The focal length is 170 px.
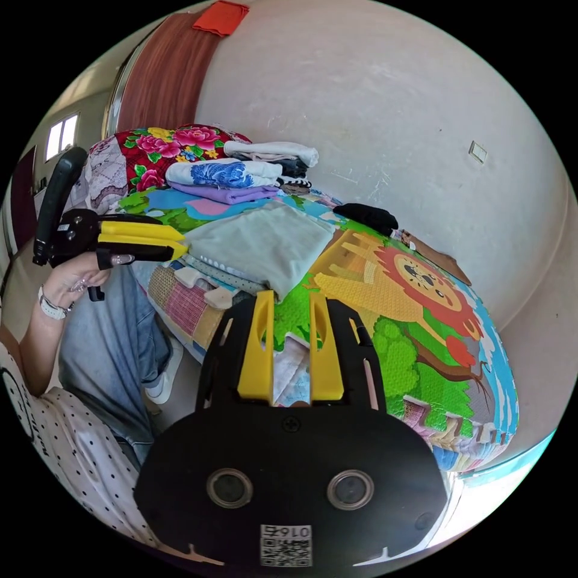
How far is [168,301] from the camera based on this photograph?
0.296 metres

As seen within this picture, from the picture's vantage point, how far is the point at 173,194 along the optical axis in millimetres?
573

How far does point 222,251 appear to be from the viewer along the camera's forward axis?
1.000 ft

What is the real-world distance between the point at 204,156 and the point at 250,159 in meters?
0.331

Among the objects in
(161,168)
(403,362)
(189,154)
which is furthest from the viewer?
(189,154)

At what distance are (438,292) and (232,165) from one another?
85.1 cm

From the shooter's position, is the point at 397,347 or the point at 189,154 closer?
the point at 397,347

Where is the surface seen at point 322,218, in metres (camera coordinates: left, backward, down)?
(-0.144, -0.681, -0.322)

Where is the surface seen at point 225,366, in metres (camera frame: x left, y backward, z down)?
(0.028, -0.068, 0.032)

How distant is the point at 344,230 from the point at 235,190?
451 millimetres

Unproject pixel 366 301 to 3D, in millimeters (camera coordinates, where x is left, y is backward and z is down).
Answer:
(-158, -322, 15)

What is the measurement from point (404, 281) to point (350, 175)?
0.999 m

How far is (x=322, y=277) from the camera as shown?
343mm

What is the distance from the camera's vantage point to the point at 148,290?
0.326 meters

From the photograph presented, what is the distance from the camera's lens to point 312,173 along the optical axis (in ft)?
3.633

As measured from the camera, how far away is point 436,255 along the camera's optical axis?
87.8 cm

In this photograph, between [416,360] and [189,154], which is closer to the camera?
[416,360]

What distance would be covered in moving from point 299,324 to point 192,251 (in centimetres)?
23.5

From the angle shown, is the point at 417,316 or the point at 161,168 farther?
the point at 161,168

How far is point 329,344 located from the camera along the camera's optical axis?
7.8cm

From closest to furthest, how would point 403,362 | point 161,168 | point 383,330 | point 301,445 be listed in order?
point 301,445 → point 403,362 → point 383,330 → point 161,168

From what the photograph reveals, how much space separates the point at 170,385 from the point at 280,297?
0.872 metres

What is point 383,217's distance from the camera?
726mm
